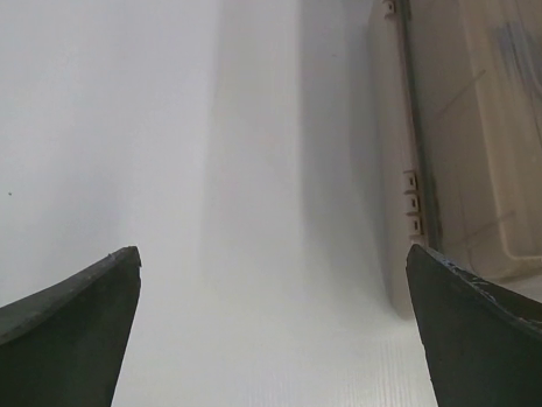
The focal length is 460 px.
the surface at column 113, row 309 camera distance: 5 inches
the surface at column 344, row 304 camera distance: 17 inches
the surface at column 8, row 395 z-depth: 3 inches
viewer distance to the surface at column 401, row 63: 17 inches
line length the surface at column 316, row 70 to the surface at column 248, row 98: 4 inches
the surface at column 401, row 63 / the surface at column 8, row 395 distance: 17 inches
